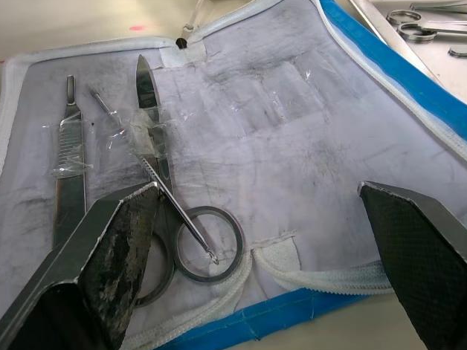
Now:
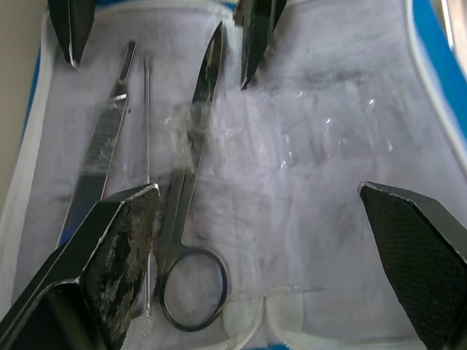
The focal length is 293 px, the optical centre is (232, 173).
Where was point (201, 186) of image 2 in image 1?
[170, 168]
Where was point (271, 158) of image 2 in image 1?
[230, 131]
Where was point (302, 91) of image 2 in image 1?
[248, 76]
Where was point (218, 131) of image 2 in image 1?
[176, 121]
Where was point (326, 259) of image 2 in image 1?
[307, 204]
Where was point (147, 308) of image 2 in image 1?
hidden
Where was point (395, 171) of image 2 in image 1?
[348, 118]
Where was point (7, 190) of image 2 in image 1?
out of view
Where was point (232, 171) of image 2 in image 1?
[195, 148]
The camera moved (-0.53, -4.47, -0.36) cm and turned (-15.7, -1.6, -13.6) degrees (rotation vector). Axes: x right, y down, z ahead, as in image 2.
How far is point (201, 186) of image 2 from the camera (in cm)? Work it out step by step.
Same point in image 1: (170, 168)
Lens distortion: small
Corrected for the turn = (170, 168) rotated by (15.7, 1.6, 13.6) degrees = (188, 72)
Parallax in y = 72 - 186 = -114 px
Pixels from centre = 72 - 173 = -101 px
Depth = (focal length * move down - pixels from centre * move ahead) / parallax = (293 * (-4.47) - (-101) * (-0.36)) / (-114) = (-1309.71 - 36.36) / (-114) = -1346.07 / (-114) = 11.8 cm
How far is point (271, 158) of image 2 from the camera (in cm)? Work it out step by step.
Same point in image 1: (230, 131)
Lens distortion: small
Corrected for the turn = (230, 131) rotated by (15.7, 1.6, 13.6) degrees = (259, 46)
Parallax in y = 46 - 158 = -112 px
Pixels from centre = 46 - 173 = -127 px
Depth = (focal length * move down - pixels from centre * move ahead) / parallax = (293 * (-4.47) - (-127) * (-0.36)) / (-112) = (-1309.71 - 45.72) / (-112) = -1355.43 / (-112) = 12.1 cm
